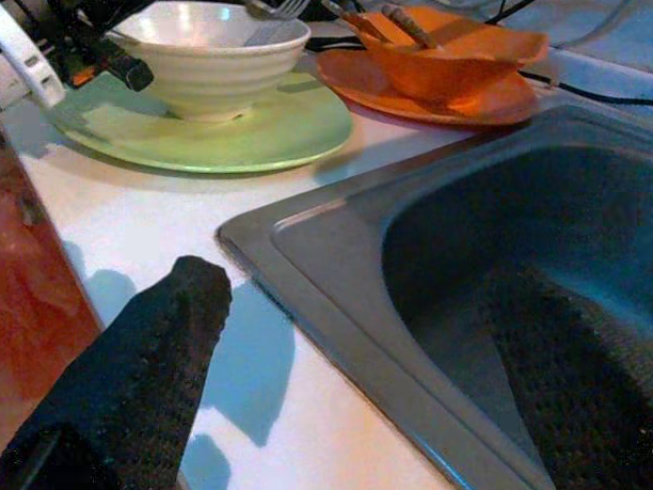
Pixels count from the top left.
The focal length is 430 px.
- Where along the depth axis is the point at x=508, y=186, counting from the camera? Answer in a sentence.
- The camera is separated from the point at x=508, y=186 by 0.358 m.
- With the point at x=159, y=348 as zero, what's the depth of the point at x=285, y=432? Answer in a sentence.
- From the viewpoint, the point at x=285, y=432 is farther than the point at x=159, y=348 by approximately 0.079 m.
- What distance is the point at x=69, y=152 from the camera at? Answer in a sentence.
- Measured from the camera, the point at x=69, y=152 is 0.279 m away.
